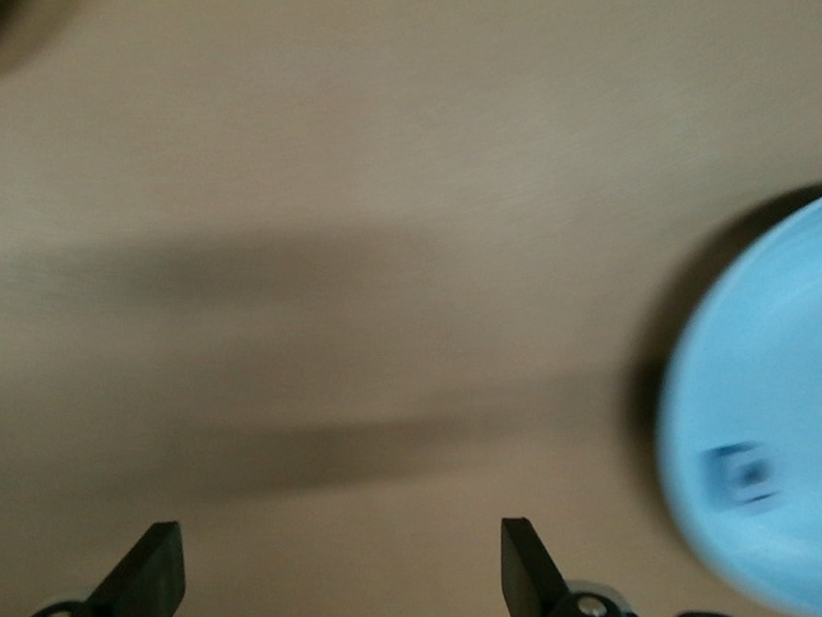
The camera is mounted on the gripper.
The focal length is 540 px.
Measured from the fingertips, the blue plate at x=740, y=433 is 0.192 metres away.
